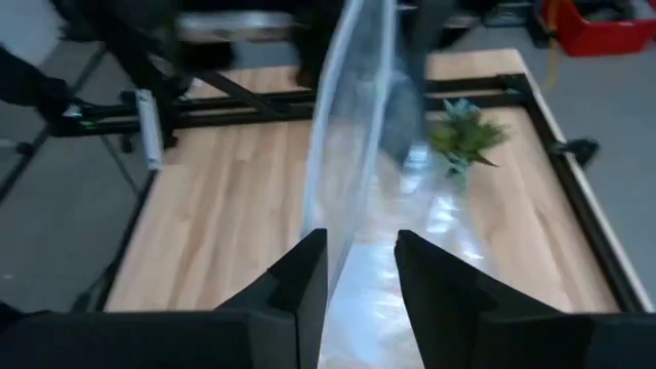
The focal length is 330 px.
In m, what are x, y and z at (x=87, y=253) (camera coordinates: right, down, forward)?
(-1.079, 0.296, 1.436)

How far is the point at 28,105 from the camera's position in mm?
660

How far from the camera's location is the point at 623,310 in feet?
1.408

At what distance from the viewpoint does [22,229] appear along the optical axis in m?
1.543

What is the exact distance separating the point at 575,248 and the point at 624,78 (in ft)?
6.399

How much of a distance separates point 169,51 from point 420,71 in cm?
11.0

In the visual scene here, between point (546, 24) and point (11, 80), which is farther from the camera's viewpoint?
point (546, 24)

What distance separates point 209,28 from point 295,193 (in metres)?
0.469

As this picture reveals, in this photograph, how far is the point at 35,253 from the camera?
1.459 metres

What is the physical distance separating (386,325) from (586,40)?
2.218 metres

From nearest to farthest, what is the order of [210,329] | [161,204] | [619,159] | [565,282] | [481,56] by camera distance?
1. [210,329]
2. [565,282]
3. [161,204]
4. [481,56]
5. [619,159]

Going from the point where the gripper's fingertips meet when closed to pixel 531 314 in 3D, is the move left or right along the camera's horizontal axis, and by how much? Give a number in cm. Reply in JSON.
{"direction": "right", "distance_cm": 2.3}

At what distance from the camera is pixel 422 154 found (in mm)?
152

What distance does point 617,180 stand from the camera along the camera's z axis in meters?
1.452

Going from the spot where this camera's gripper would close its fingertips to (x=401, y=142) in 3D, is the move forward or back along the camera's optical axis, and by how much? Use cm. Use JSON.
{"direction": "forward", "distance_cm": 4.0}

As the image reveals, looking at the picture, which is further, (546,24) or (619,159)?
(546,24)

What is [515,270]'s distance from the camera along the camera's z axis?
476mm

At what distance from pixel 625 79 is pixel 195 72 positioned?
95.19 inches

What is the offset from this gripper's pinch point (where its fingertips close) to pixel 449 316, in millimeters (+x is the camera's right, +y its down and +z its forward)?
(14, 9, -41)

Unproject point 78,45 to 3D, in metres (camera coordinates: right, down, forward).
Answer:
(-1.945, -1.071, 2.492)

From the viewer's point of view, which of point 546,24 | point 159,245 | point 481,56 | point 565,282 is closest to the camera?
point 565,282

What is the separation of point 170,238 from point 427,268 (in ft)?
1.871

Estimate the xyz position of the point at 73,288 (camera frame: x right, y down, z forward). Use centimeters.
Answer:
(-107.2, 42.1, 134.6)

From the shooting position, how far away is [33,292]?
53.16 inches

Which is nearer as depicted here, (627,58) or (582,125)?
(582,125)

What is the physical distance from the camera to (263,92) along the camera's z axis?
75.3 cm

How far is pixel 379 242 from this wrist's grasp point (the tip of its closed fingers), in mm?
420
